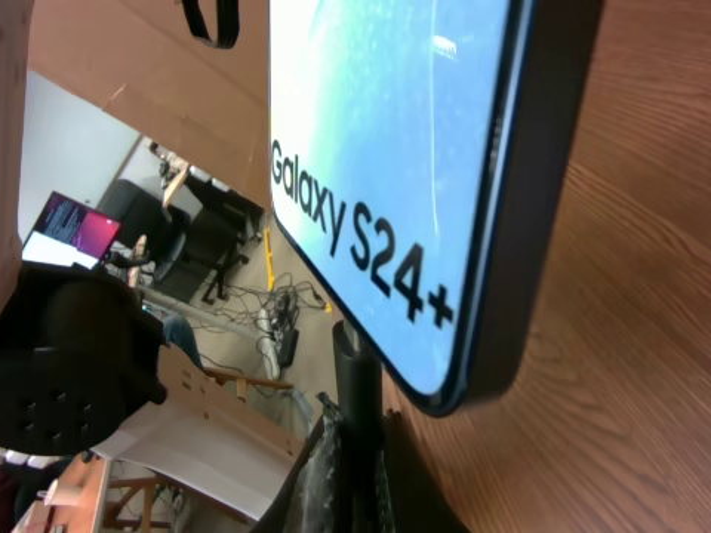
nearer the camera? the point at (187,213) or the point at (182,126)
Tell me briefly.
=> I'd say the point at (182,126).
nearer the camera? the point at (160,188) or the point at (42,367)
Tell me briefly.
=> I'd say the point at (42,367).
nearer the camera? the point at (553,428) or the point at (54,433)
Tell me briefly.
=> I'd say the point at (54,433).
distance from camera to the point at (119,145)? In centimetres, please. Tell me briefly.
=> 297.6 cm from the camera.
